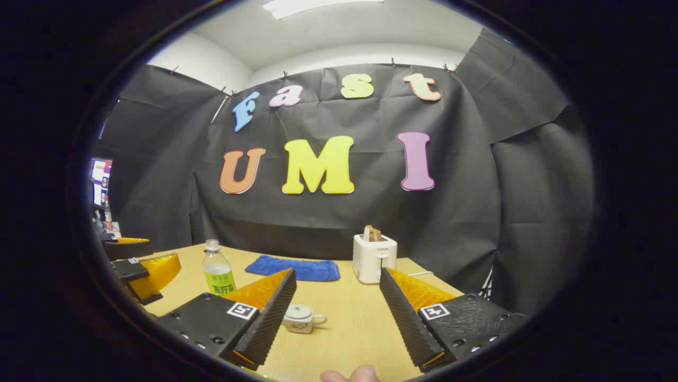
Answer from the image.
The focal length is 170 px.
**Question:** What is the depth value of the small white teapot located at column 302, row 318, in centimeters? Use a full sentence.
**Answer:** In this image, the depth of the small white teapot located at column 302, row 318 is roughly 21.9 centimeters.

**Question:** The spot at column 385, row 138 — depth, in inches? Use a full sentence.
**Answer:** The depth of the spot at column 385, row 138 is 30.1 inches.

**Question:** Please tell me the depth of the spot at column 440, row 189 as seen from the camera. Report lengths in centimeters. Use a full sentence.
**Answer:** From where the picture was taken, the spot at column 440, row 189 is about 68.1 centimeters away.

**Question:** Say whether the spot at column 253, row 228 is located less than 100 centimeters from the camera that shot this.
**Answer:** yes

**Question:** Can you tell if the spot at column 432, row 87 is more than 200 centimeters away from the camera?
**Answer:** no

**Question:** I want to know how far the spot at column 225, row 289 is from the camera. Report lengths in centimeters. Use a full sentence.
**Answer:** The camera is separated from the spot at column 225, row 289 by 21.5 centimeters.

